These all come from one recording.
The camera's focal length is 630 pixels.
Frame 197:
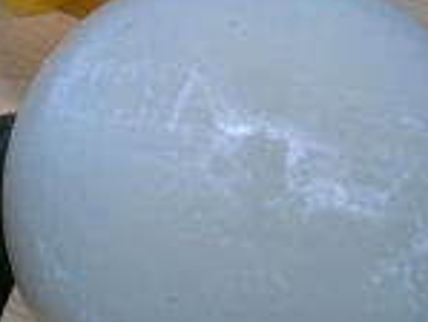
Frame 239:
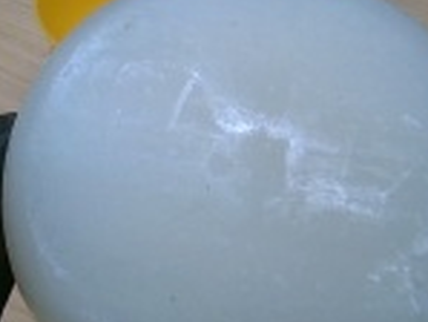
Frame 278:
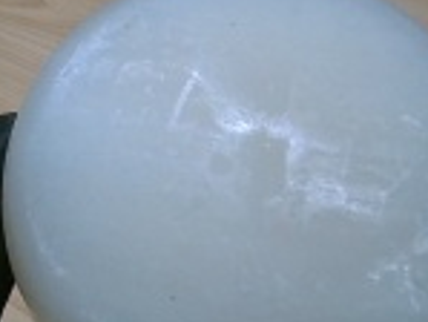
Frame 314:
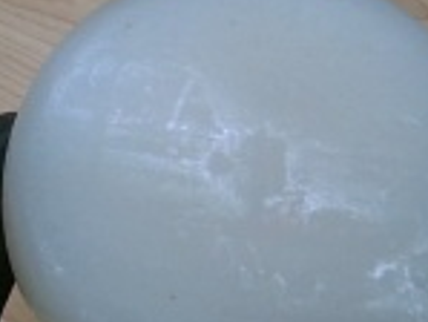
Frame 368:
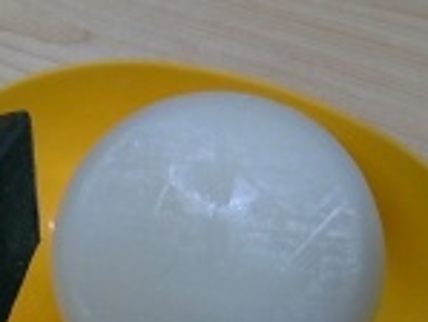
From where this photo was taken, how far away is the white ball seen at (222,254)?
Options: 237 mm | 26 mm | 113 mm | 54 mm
113 mm
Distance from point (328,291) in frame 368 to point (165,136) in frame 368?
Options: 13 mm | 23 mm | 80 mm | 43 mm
43 mm
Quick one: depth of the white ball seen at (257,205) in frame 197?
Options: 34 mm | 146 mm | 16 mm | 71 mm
71 mm
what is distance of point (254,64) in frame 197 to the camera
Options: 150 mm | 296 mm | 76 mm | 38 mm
76 mm
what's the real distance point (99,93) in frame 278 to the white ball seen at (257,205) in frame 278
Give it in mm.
24 mm
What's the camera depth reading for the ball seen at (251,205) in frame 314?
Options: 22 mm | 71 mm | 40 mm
71 mm
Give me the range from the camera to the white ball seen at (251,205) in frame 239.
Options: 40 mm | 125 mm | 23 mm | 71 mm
71 mm
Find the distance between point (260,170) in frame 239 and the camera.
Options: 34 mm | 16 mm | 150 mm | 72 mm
72 mm
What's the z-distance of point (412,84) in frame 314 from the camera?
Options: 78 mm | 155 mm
78 mm
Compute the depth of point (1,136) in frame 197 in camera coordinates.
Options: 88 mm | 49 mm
88 mm
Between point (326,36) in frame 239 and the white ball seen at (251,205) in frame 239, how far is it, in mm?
24 mm
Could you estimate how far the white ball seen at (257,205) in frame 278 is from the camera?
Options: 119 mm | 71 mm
71 mm
